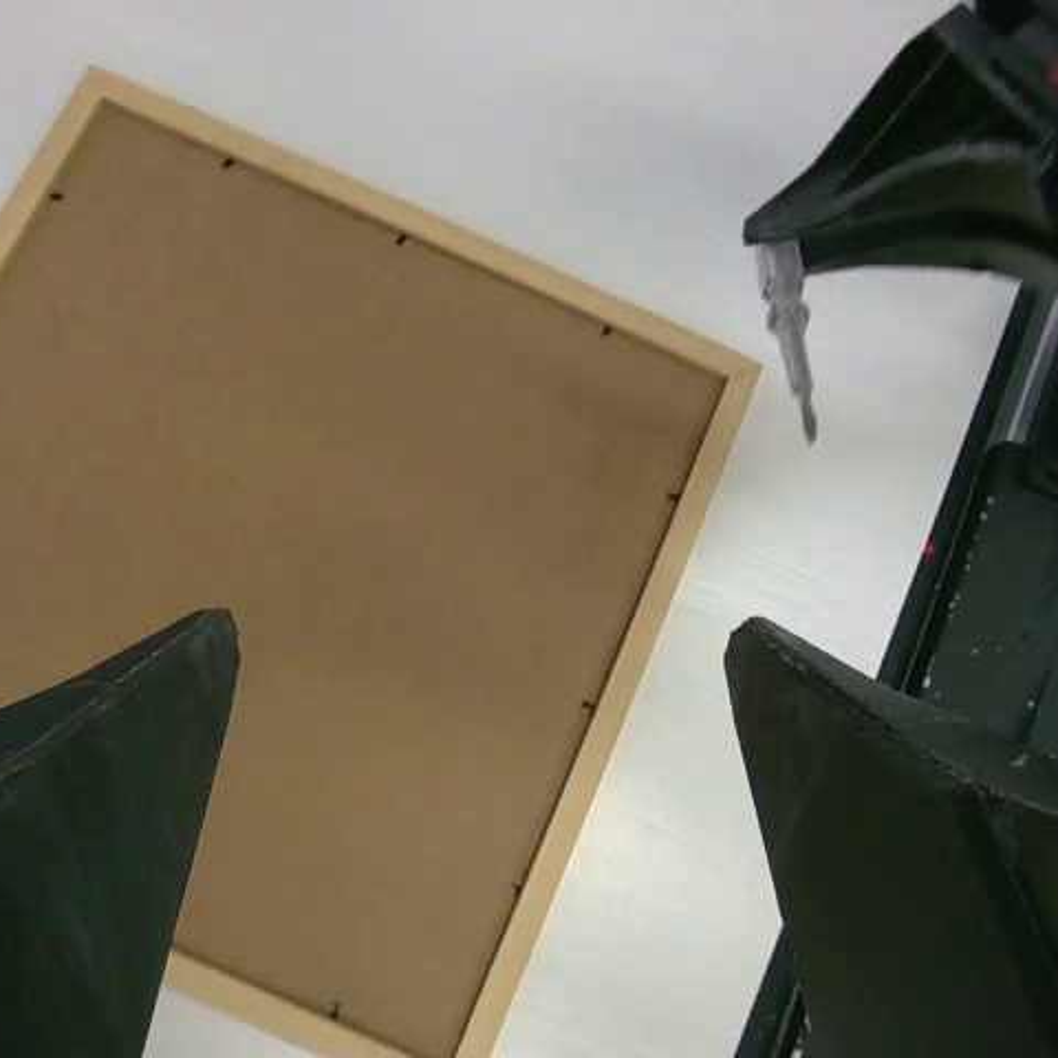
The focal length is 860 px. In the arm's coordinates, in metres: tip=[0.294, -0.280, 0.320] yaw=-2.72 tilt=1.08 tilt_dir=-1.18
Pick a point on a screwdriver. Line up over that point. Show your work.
Screwdriver: at (779, 258)
Where the gripper would land: (441, 690)
Error right in the image ≈ 0.110 m
Error up in the image ≈ 0.141 m
Image right, in the arm's axes = (cos(yaw), sin(yaw)) = (cos(-2.72), sin(-2.72)) = (-0.912, -0.409)
Image up, in the arm's axes = (-sin(yaw), cos(yaw)) = (0.409, -0.912)
Move = error right × image right + error up × image up = 0.110 × (-0.912, -0.409) + 0.141 × (0.409, -0.912) = (-0.043, -0.174) m
Target = tip + move = (0.294, -0.280) + (-0.043, -0.174) = (0.251, -0.454) m
Distance to move = √((-0.043)² + (-0.174)²) = 0.179 m
Lined up already (within 0.02 m)? 0.179 ≥ 0.02, so no
